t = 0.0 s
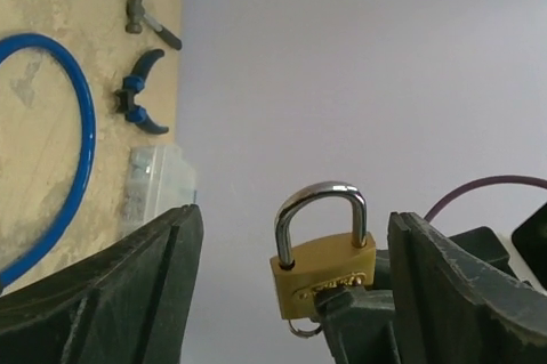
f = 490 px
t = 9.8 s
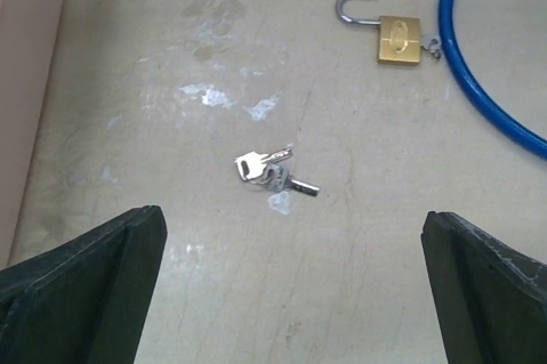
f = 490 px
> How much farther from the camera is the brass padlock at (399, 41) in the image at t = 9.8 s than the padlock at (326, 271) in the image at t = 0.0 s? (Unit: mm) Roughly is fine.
207 millimeters
